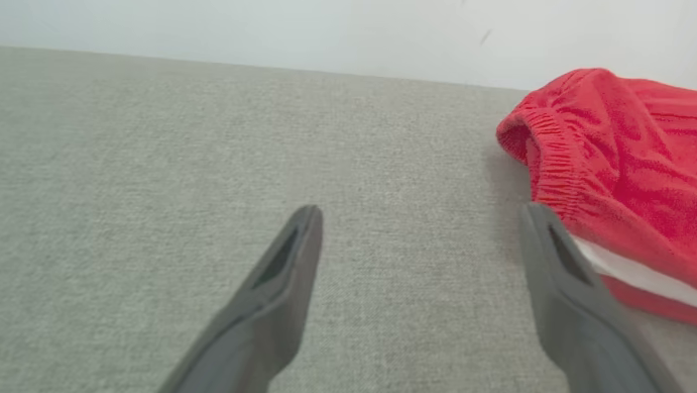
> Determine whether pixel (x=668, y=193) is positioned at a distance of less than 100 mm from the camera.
No
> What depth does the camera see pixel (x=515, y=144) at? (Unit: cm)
27.0 cm
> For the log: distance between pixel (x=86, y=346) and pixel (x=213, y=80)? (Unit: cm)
22.0 cm
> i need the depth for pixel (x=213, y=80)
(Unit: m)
0.349 m
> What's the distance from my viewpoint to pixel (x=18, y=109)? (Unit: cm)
29.1 cm
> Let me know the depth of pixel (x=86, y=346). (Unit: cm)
17.1 cm
